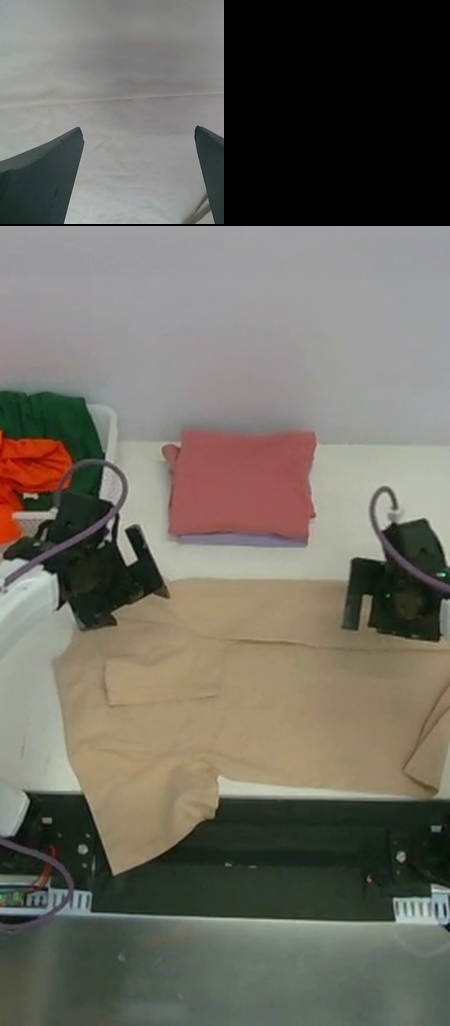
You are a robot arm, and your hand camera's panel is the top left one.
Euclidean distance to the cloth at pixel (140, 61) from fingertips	10.1 centimetres
